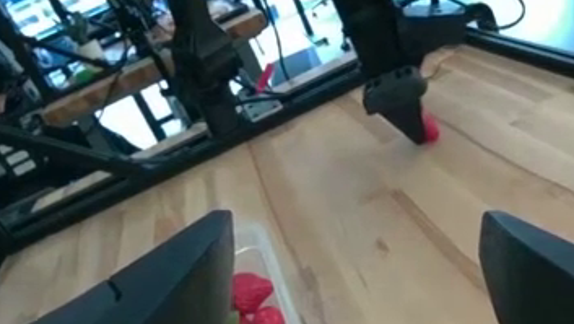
Query: Straight-line distance, the point at (129, 88) to the table located at (373, 243)?
Result: Approx. 168.2 centimetres
Query: the depth at the table located at (373, 243)?
Result: Approx. 45.2 centimetres
Query: Could you check which is nearer to the camera, the point at (129, 88) or the point at (560, 196)?
Result: The point at (560, 196)
